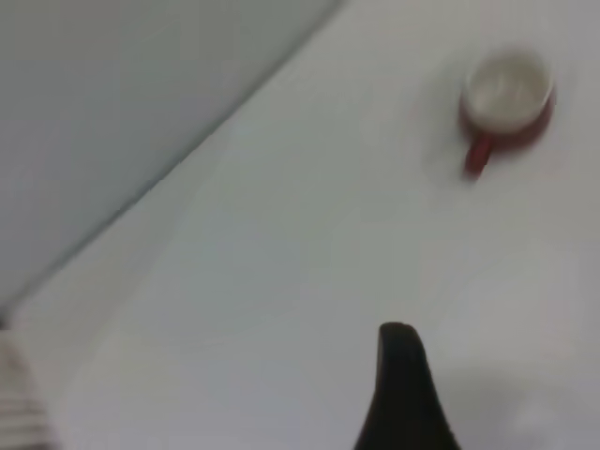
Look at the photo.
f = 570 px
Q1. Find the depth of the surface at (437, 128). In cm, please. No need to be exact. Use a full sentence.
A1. The surface at (437, 128) is at a depth of 67 cm.

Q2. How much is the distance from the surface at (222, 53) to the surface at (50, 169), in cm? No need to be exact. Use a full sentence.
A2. Going straight from the surface at (222, 53) to the surface at (50, 169) covers 24 cm.

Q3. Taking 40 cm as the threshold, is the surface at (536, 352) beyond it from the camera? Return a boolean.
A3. True

